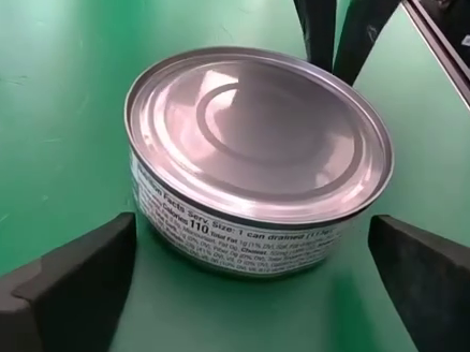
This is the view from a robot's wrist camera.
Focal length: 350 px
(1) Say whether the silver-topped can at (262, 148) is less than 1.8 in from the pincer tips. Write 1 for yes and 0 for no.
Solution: 1
